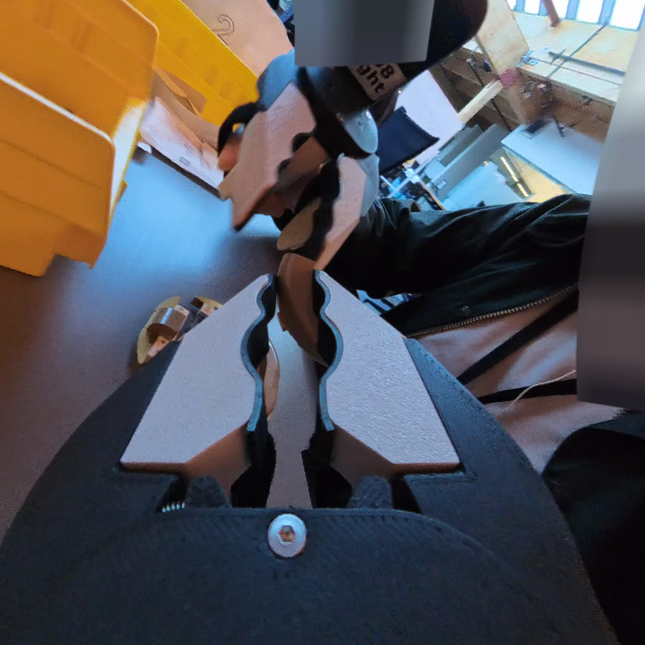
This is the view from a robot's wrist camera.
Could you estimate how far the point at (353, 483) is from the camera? 7.7 centimeters.
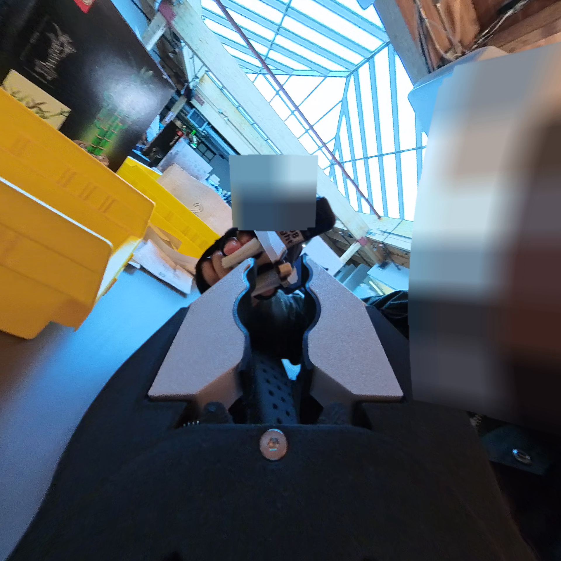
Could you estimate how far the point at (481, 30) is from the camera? 206.0 centimeters.
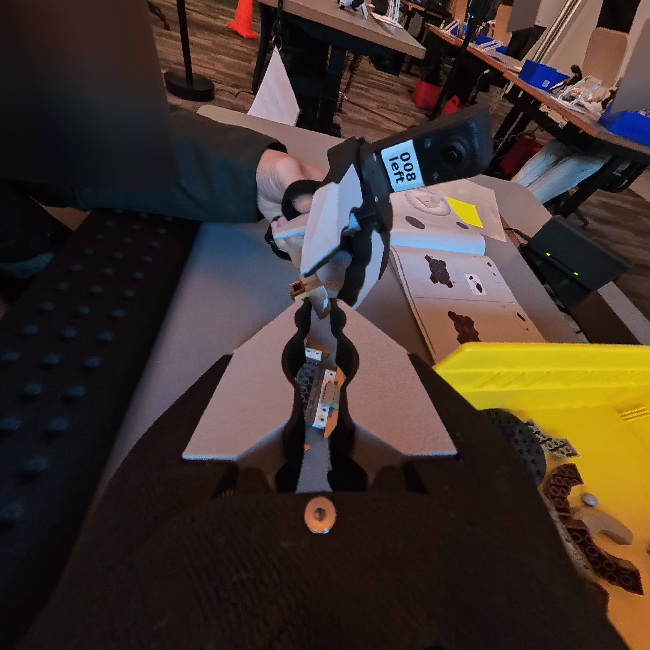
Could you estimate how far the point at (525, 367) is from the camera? 19.9 centimeters.
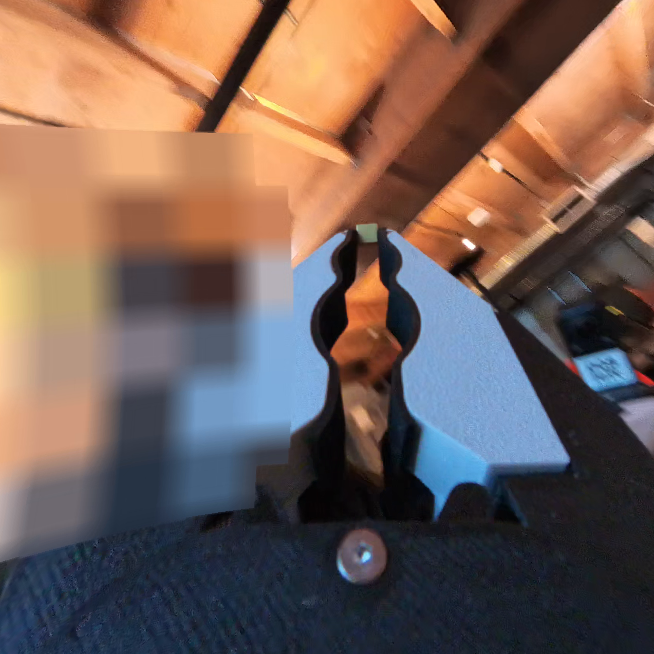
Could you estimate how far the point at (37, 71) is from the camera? 218.8 centimeters.
